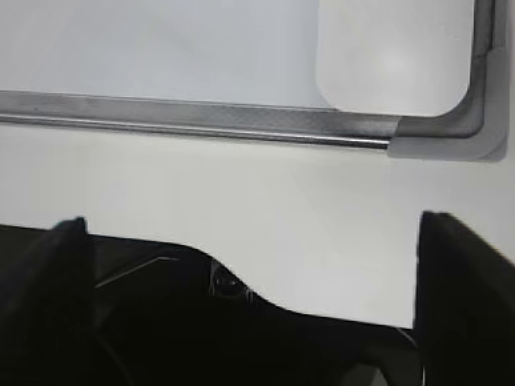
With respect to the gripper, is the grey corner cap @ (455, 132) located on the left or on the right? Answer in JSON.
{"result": "right"}

